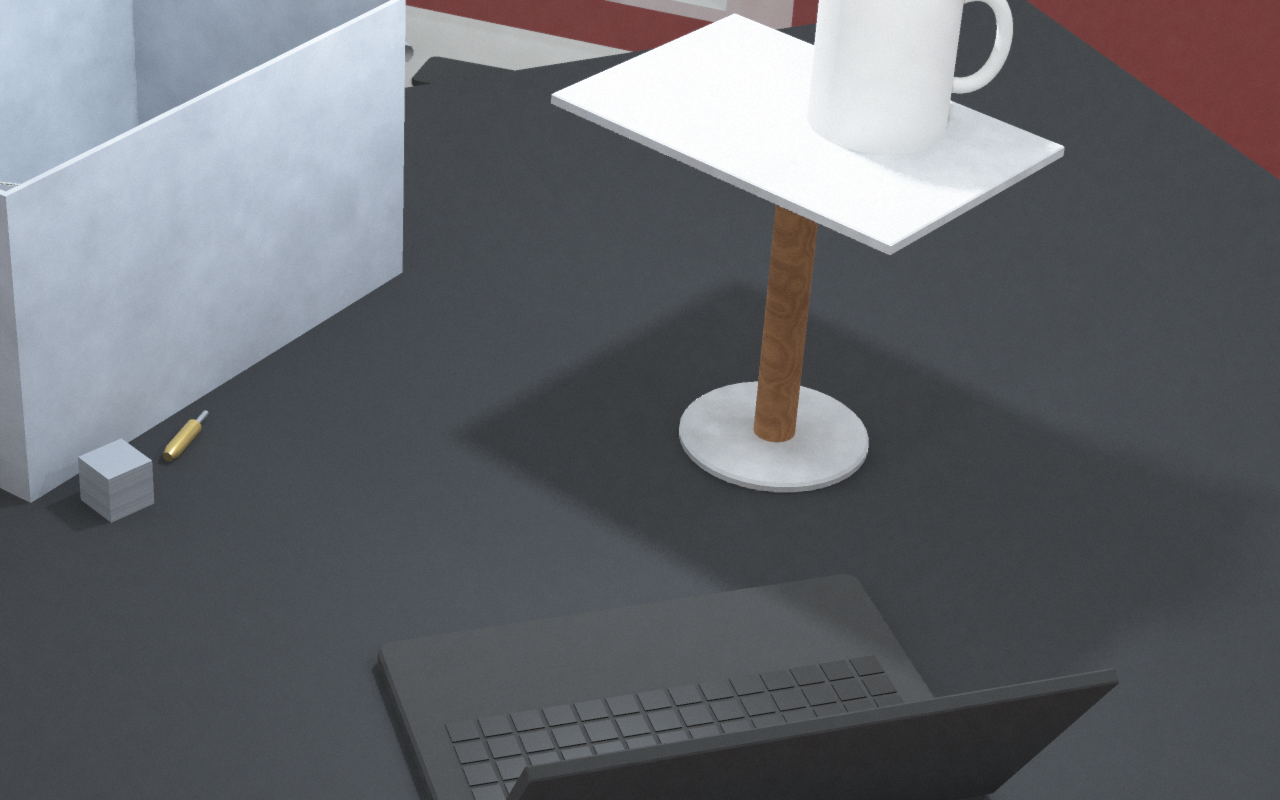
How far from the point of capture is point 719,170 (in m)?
1.569

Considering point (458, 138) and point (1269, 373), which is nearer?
point (1269, 373)

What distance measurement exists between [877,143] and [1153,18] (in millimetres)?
3027

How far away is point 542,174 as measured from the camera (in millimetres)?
2065

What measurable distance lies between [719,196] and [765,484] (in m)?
0.410

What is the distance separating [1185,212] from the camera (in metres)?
2.076

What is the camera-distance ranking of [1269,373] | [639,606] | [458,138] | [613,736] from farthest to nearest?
[458,138], [1269,373], [639,606], [613,736]

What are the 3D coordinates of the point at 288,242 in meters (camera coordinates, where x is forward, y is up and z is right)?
(1.787, 0.108, -0.242)

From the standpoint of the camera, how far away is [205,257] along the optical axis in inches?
67.49

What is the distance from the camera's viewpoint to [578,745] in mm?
1464

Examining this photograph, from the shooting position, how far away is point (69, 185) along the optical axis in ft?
5.168

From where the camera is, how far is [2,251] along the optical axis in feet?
5.102

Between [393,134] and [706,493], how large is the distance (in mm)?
363

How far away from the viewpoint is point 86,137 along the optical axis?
196.5cm

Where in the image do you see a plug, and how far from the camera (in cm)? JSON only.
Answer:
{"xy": [184, 437], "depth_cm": 170.5}

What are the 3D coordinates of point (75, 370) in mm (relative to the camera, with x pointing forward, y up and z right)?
(1641, 19, -356)

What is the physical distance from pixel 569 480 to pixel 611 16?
8.995 feet

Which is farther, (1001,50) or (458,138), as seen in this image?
(458,138)
